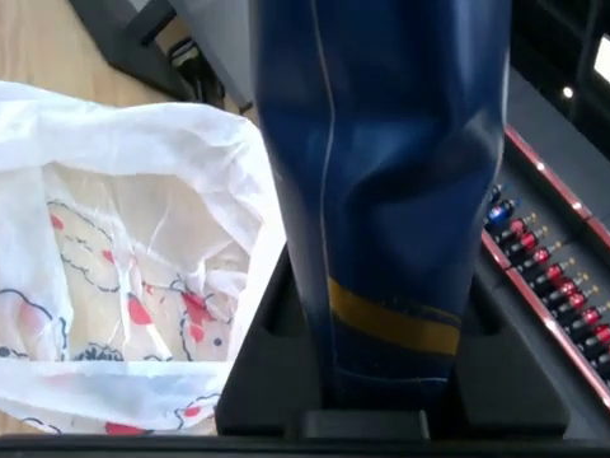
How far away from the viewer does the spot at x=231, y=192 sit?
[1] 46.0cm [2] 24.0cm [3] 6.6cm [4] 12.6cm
1
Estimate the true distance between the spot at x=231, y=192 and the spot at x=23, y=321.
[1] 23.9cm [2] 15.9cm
1
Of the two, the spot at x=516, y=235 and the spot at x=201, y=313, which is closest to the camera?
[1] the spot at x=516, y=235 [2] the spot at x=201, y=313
2
